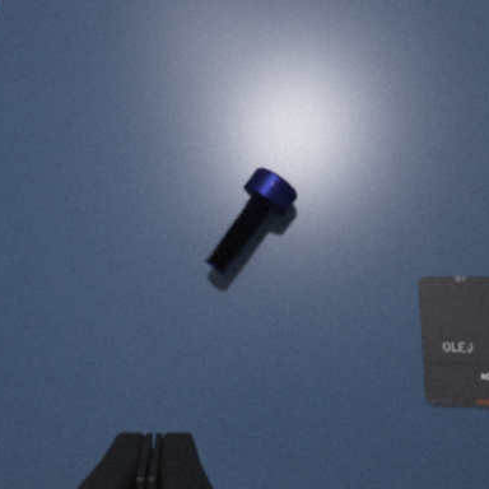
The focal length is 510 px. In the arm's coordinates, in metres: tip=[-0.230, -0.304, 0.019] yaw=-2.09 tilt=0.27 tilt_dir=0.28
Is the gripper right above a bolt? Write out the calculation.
Bolt: pixel (262, 200)
Where the gripper would land: (204, 419)
Error right in the picture ≈ 0.030 m
Error up in the picture ≈ 0.095 m
Picture right, in the arm's axes = (cos(yaw), sin(yaw)) = (cos(-2.09), sin(-2.09)) = (-0.496, -0.868)
Picture up, in the arm's axes = (-sin(yaw), cos(yaw)) = (0.868, -0.496)
Move = error right × picture right + error up × picture up = 0.030 × (-0.496, -0.868) + 0.095 × (0.868, -0.496) = (0.068, -0.073) m
Goal = tip + move = (-0.230, -0.304) + (0.068, -0.073) = (-0.162, -0.377) m
Length of the move = √(0.068² + (-0.073)²) = 0.100 m
Lined up (within 0.02 m)? 0.100 ≥ 0.02, so no
